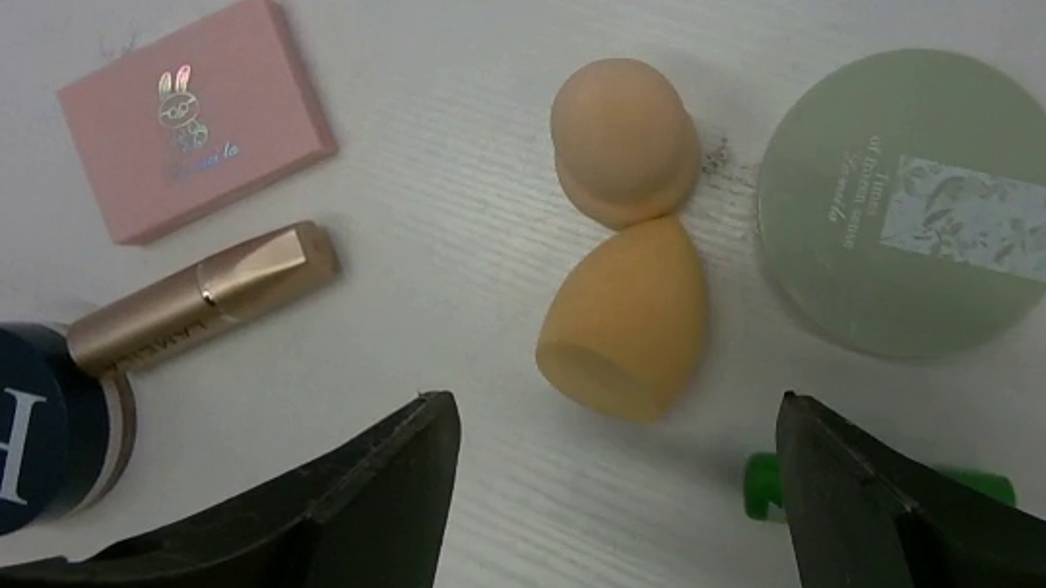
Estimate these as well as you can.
> How wide does the hand have to open to take the rose-gold tube at pixel x=274, y=268 (cm)? Number only.
2.1
> How wide does the hand have to open to take the pink palette at pixel x=208, y=113 (cm)? Number only.
5.4
> Report the longest visible dimension of the rose-gold tube at pixel x=274, y=268. Report lengths in cm. Number only.
8.2
> Find the depth of the rose-gold tube at pixel x=274, y=268. Report lengths in cm. Number only.
21.5
